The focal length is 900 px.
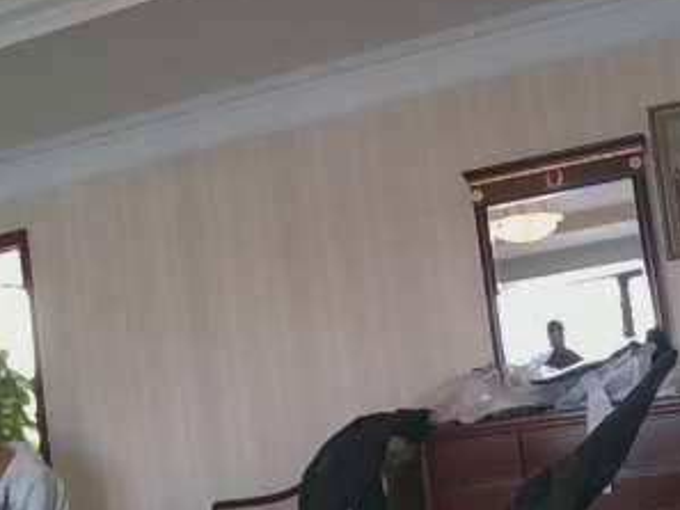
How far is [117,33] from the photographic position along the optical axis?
3628 millimetres

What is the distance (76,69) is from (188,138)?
2.285 feet

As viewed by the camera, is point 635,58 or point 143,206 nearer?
point 635,58

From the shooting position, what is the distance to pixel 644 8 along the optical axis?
3.578 meters

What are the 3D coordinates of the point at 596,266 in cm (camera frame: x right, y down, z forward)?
(102.5, 4.4, 350.5)

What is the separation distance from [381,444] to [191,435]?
157.4 cm

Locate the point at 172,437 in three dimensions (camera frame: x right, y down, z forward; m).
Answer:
(-0.788, 0.881, 4.364)

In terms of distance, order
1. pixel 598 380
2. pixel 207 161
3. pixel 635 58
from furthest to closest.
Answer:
pixel 207 161
pixel 635 58
pixel 598 380

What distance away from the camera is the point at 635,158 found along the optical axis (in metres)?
3.479

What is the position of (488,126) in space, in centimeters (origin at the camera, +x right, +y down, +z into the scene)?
(63.5, -54.1, 381.9)

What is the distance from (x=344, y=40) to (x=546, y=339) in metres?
1.512

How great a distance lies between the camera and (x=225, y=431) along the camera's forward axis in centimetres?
423.6

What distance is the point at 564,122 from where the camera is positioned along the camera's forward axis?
367.6 centimetres

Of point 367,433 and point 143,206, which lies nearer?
point 367,433

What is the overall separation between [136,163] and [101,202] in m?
0.273

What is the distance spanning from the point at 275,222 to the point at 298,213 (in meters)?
0.122

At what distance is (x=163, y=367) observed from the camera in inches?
174.19

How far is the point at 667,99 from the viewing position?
3496 millimetres

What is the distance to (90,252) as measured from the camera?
468.8cm

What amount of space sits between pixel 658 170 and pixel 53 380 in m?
3.128

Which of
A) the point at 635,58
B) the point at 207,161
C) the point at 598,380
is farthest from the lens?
the point at 207,161

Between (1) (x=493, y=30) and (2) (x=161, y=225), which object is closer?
(1) (x=493, y=30)

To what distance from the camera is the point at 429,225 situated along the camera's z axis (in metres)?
3.889
